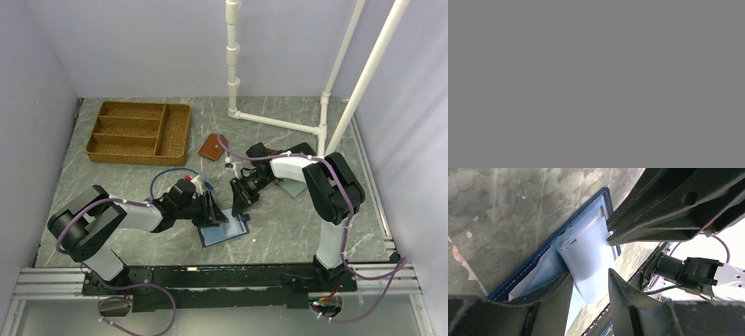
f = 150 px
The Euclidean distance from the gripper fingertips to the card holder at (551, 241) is 4.8 cm.
